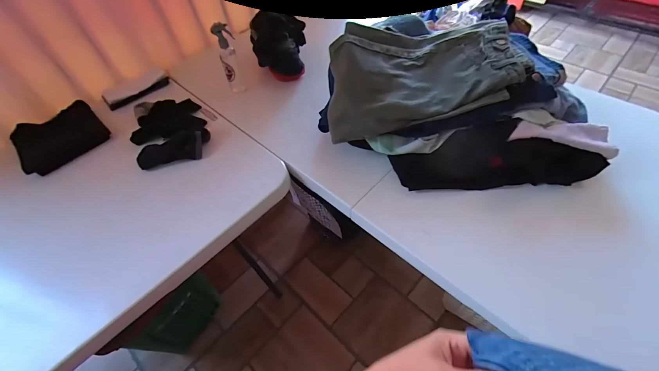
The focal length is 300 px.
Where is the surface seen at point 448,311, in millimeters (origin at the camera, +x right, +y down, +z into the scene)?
(476, 504, 1214)

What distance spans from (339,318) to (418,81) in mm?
930

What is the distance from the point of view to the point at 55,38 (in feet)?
2.882

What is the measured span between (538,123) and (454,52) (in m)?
0.247

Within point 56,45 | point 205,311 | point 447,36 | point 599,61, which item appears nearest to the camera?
point 447,36

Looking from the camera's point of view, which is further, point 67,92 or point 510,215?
point 67,92

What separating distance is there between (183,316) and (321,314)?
1.660 feet

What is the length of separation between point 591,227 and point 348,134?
564mm

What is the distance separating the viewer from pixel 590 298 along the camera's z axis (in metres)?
0.638

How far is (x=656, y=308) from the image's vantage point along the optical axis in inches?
23.65

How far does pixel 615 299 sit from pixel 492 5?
42.72 inches

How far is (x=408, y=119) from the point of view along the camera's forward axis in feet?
2.159

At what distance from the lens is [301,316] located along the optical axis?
1.190m

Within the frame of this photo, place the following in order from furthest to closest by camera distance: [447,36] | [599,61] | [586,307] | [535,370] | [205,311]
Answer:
1. [599,61]
2. [205,311]
3. [447,36]
4. [586,307]
5. [535,370]

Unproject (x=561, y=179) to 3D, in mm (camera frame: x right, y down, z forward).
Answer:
(504, -13, 658)

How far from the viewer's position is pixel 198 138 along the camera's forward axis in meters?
0.808

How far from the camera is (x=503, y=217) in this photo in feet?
2.353

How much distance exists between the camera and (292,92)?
104.4cm

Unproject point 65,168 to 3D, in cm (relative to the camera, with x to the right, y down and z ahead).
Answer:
(-74.5, -4.7, 85.6)

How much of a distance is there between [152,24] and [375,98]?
85.5 centimetres

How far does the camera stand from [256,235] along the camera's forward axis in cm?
141.8

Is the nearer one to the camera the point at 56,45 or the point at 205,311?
the point at 56,45

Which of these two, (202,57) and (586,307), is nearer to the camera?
(586,307)
